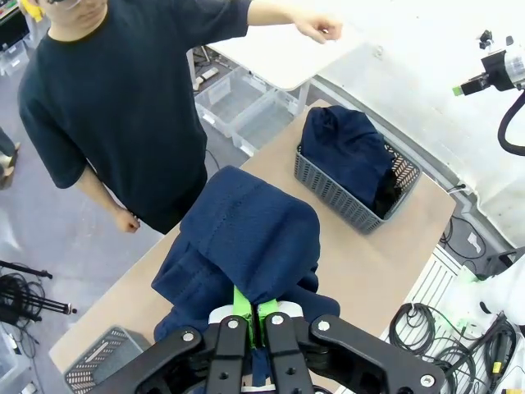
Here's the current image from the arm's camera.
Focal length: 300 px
<question>What distance is there between the navy cloth @ (341, 143) and the grey basket @ (332, 194) in mm? Tell me briefly.</question>
<answer>Best guess: 149 millimetres.</answer>
<question>how wide the navy cloth @ (341, 143) is in mm? Tell me briefly.</question>
<answer>About 258 millimetres.</answer>
<question>From the camera, how far is the grey basket @ (332, 194) in mm? Tell me briefly.</question>
<answer>About 745 millimetres.</answer>
